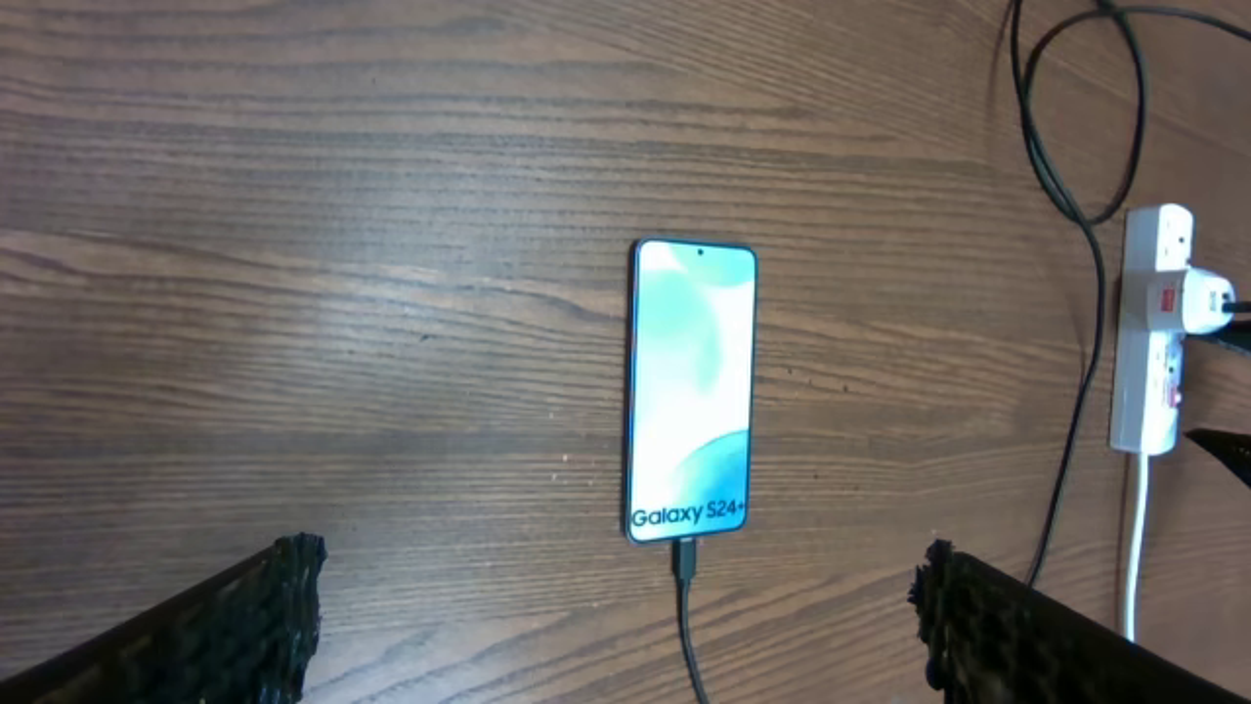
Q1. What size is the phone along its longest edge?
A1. roughly 15.6 cm

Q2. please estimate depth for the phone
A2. roughly 33.9 cm

